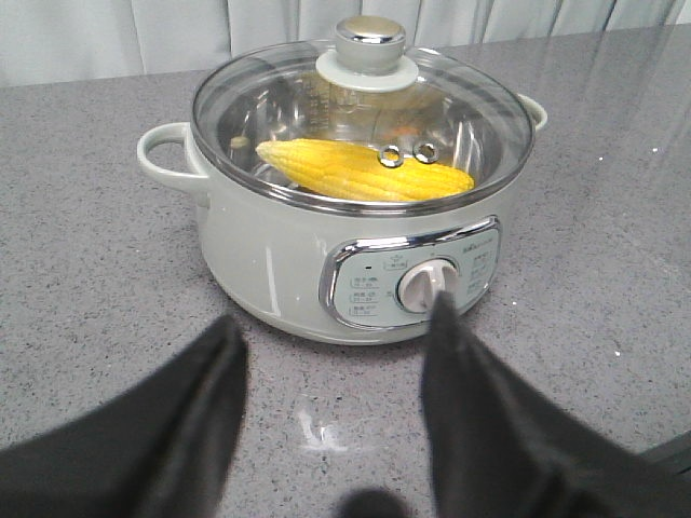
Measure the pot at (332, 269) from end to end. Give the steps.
Actual span ≈ 23.5 cm
Edges: (196, 96), (496, 266)
Apparent span = sqrt((496 - 196)^2 + (266 - 96)^2) = 345 px
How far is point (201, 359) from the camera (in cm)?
9.6
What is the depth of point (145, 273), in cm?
42.9
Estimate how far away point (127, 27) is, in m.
0.661
